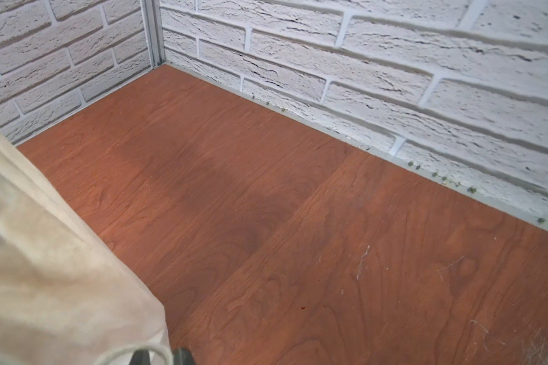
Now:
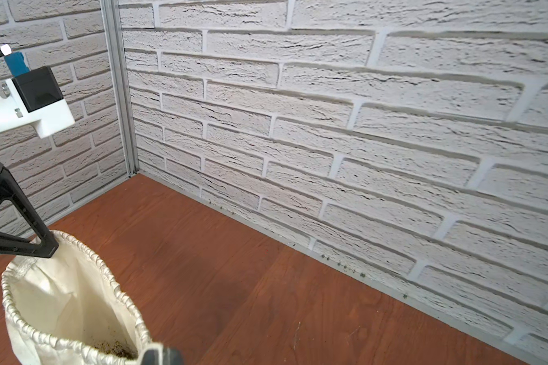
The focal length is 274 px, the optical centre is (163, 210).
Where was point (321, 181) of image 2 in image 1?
[440, 39]
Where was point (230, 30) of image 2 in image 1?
out of view
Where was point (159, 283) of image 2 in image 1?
[180, 190]
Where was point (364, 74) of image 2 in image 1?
out of view
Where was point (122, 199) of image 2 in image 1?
[142, 93]
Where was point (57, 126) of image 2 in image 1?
moved
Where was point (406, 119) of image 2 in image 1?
out of view
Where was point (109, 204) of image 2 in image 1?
[125, 100]
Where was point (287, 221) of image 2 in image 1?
[364, 114]
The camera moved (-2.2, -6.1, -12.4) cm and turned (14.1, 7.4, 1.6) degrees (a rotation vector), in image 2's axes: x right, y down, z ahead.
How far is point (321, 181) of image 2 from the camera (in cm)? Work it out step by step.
Match in image 1: (440, 39)
Lens distortion: small, but non-square pixels can throw off triangulation
Depth ≈ 55.2 cm
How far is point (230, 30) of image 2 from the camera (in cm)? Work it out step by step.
Match in image 1: out of view, so can't triangulate
Depth ≈ 54.6 cm
